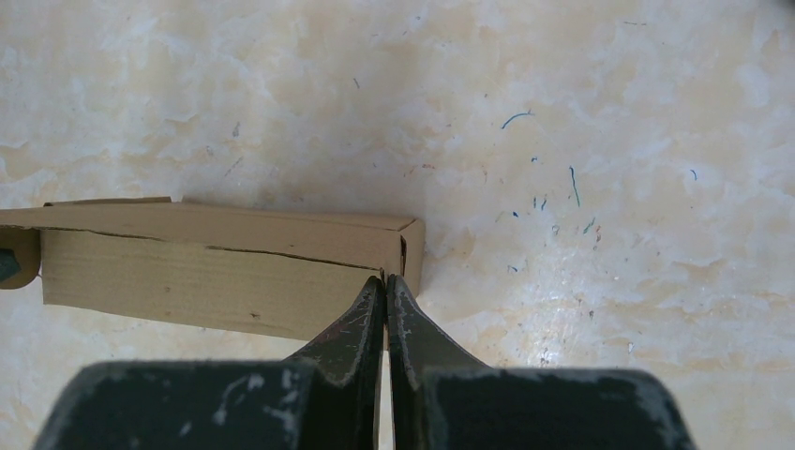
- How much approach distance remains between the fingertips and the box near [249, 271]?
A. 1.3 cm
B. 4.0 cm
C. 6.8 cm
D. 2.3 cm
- D.
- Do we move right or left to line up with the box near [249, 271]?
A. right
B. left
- B.
